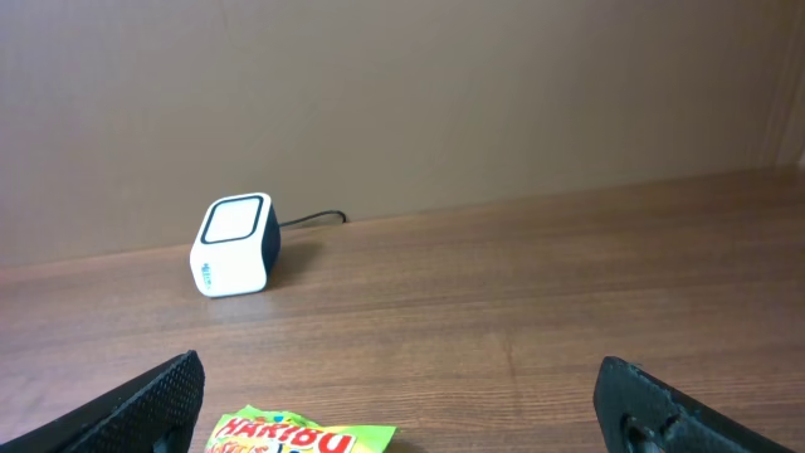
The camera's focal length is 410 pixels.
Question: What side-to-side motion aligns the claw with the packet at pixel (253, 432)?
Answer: It comes to 9.7 centimetres to the left.

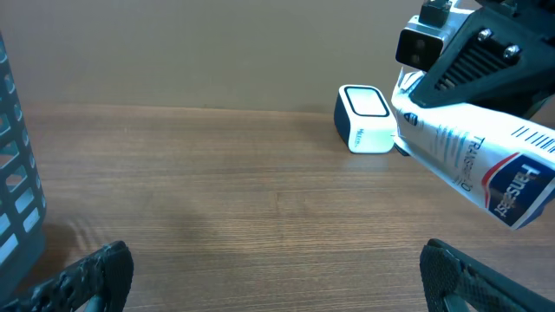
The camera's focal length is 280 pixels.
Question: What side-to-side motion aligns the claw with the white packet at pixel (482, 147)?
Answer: It comes to 10.8 centimetres to the right.

